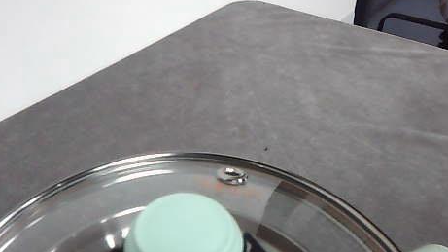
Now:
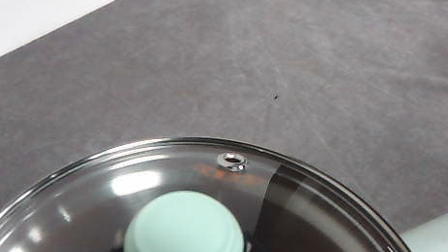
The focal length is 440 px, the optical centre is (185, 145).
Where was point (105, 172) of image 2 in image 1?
moved
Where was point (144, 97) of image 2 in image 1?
[147, 149]
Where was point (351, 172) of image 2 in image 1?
hidden
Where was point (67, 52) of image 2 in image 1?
[78, 107]
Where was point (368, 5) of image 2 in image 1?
[351, 63]
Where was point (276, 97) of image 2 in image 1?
[266, 149]
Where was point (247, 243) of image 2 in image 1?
on the gripper
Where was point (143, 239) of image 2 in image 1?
moved
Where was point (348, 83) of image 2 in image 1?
[331, 136]
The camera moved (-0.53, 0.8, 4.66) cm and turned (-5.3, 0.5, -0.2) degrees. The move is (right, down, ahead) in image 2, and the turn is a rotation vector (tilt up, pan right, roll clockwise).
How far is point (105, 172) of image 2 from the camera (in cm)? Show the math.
Same point in image 1: it moved, so can't triangulate
Estimated depth ~ 19.1 cm
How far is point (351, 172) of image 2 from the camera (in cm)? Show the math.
Same point in image 1: hidden, so can't triangulate
Estimated depth ~ 37.7 cm
